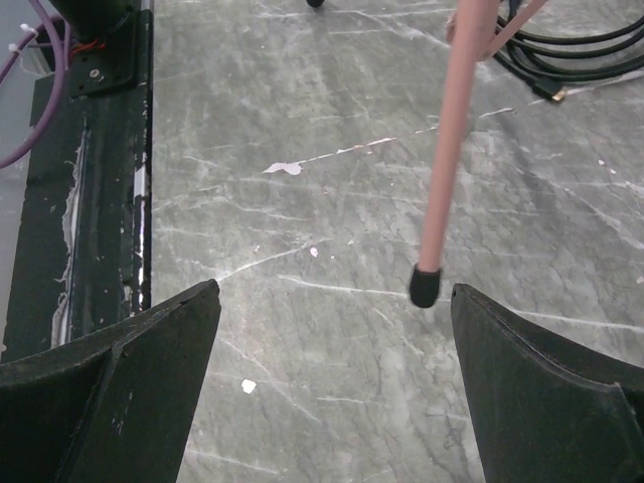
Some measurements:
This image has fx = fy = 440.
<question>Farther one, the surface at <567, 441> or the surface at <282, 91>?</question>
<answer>The surface at <282, 91>, I'd say.</answer>
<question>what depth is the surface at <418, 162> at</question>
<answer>The camera is 34.8 centimeters from the surface at <418, 162>.</answer>
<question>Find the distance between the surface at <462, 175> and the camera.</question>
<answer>About 33.4 centimeters.</answer>
